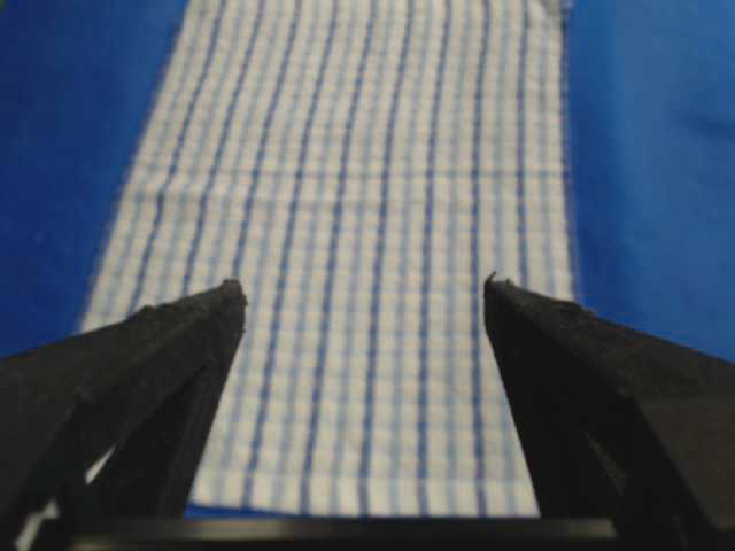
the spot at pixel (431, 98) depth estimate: 19in
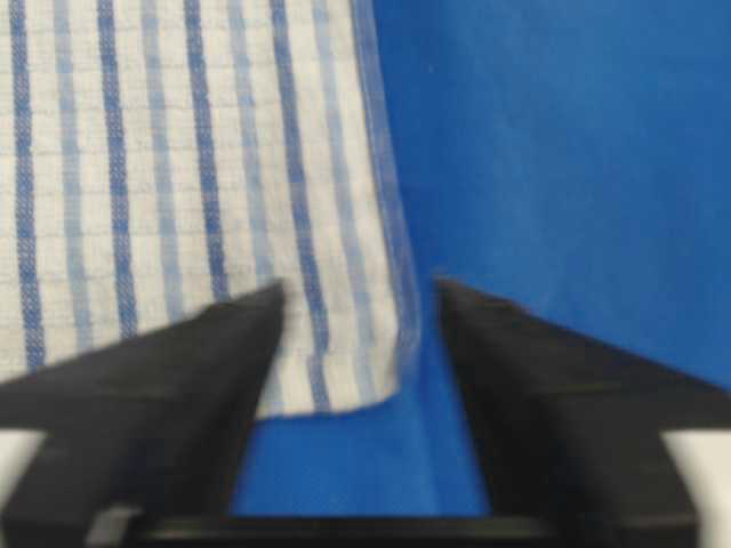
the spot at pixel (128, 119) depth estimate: 9in
